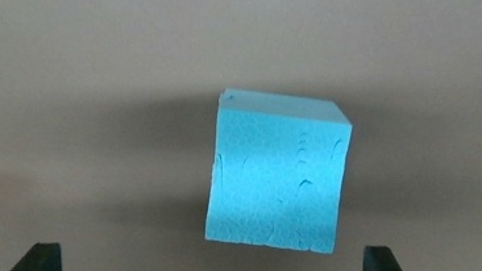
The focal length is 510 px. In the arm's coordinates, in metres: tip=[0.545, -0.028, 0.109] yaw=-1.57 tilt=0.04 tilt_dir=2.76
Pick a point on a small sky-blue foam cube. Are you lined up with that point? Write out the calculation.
Small sky-blue foam cube: at (278, 170)
Going straight down, the gripper lands at: (224, 191)
Error right in the image: about 0.023 m
Error up in the image: about 0.009 m
Image right, in the arm's axes = (cos(yaw), sin(yaw)) = (cos(-1.57), sin(-1.57)) = (0.001, -1.000)
Image up, in the arm's axes = (-sin(yaw), cos(yaw)) = (1.000, 0.001)
Move = error right * image right + error up * image up = 0.023 * (0.001, -1.000) + 0.009 * (1.000, 0.001) = (0.009, -0.023) m
Target = tip + move = (0.545, -0.028) + (0.009, -0.023) = (0.554, -0.051) m
Length of the move = sqrt(0.009^2 + (-0.023)^2) = 0.025 m
Lined up (within 0.02 m)? 0.025 >= 0.02, so no
